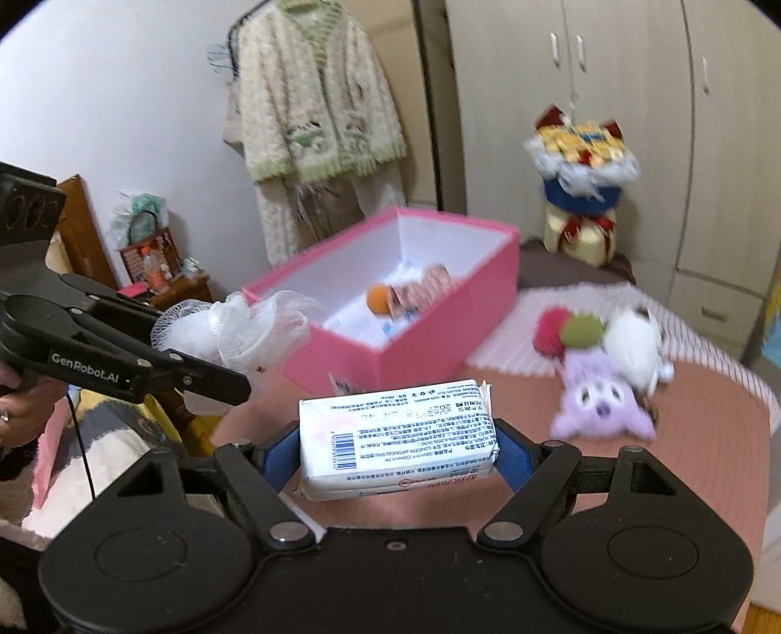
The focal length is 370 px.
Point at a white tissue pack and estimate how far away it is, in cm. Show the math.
Location: (427, 437)
Opposite edges: (301, 452), (494, 428)
Span in pixels = sqrt((494 - 301)^2 + (452 - 428)^2) = 194 px
True span ≈ 6.9 cm
Distance from the camera = focal length * true span / span in pixels = 370 * 6.9 / 194 = 13.2 cm
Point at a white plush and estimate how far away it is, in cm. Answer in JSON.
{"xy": [633, 335], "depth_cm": 31.5}
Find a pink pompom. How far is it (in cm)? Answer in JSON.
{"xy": [546, 340], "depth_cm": 38.3}
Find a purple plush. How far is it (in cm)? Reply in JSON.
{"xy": [600, 406], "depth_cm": 29.2}
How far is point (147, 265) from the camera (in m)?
1.024
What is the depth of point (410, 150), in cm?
123.1
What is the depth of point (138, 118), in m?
0.956
